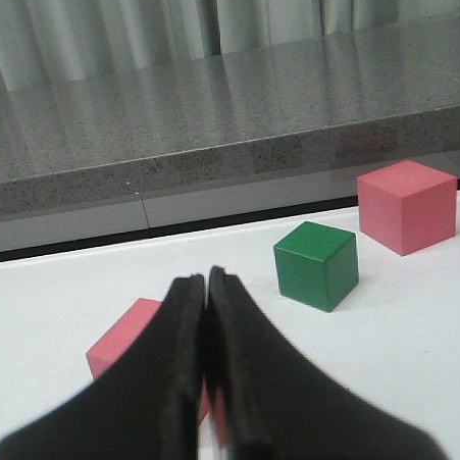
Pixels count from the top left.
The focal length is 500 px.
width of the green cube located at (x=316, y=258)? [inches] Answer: 2.8
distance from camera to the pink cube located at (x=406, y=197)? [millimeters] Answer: 431
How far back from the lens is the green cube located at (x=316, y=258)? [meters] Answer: 0.387
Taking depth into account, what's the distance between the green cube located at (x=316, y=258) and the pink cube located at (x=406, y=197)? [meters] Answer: 0.108
